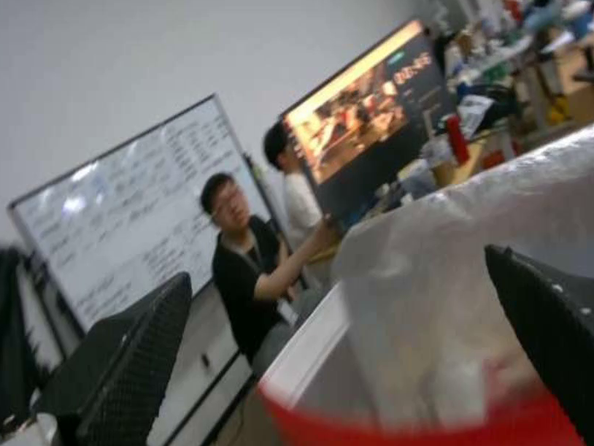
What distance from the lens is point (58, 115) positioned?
226.2cm

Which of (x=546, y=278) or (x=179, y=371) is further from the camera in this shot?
(x=179, y=371)

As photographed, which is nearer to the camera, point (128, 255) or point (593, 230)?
point (593, 230)

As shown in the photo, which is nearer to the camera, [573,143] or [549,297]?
[549,297]

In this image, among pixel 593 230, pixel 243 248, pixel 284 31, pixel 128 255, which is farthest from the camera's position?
pixel 284 31

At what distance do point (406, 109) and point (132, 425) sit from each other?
1444mm

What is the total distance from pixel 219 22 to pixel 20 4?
1406 millimetres

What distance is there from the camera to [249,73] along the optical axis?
327.9cm

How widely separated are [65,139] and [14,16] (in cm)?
61.1

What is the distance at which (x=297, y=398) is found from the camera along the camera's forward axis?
32.7 cm

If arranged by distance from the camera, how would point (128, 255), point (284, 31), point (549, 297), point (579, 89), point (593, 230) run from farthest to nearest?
point (284, 31)
point (128, 255)
point (579, 89)
point (593, 230)
point (549, 297)

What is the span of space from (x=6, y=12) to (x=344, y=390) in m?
2.783

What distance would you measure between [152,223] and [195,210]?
32.2cm

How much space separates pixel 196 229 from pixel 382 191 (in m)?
1.652

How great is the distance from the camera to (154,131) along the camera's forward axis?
2578 mm

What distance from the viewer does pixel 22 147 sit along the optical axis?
211.3 centimetres

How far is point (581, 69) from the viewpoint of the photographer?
1.243m

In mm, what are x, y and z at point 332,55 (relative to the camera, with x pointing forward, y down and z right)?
(4050, -1410, 402)

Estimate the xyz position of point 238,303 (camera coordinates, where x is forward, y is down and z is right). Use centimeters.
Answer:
(177.0, 30.0, -28.7)

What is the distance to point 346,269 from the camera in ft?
1.297

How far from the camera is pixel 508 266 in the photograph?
10.2cm

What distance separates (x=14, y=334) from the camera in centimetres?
92.1

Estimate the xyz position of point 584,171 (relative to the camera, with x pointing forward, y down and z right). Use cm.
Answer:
(27.6, -3.1, 22.9)
